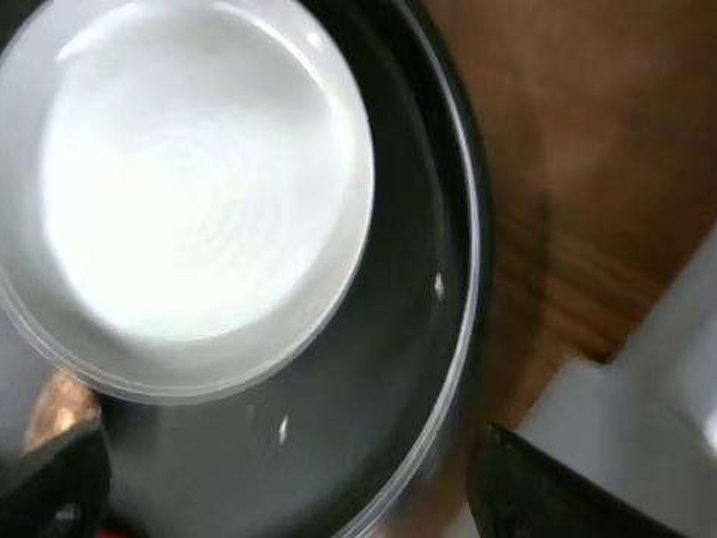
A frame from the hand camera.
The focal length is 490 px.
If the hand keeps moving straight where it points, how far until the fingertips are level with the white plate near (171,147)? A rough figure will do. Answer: Still 15 centimeters.
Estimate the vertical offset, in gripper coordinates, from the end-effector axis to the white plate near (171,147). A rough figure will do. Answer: You'd move 3 centimeters up.
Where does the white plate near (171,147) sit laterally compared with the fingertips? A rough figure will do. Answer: Should be 5 centimeters to the left.
